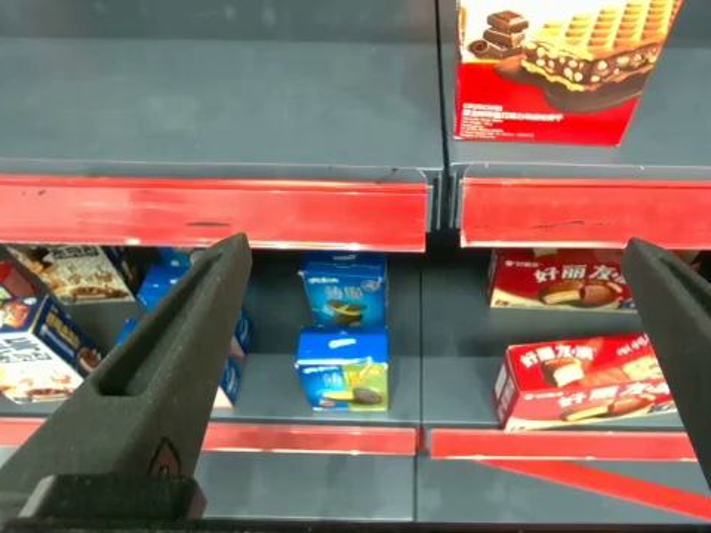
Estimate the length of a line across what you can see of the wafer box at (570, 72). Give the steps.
Physical size ≈ 9.3 cm
Edges: (458, 72), (651, 72)
Size in pixels = 651 - 458 = 193 px
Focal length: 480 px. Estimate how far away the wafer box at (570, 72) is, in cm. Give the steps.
Distance from the camera = focal length × physical size / size in pixels = 480 × 9.3 / 193 = 23.1 cm
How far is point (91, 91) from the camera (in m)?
0.320
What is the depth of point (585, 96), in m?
0.246
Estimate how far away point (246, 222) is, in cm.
27.8
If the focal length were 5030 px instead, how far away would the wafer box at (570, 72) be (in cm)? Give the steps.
Distance from the camera = focal length × physical size / size in pixels = 5030 × 9.3 / 193 = 242.4 cm
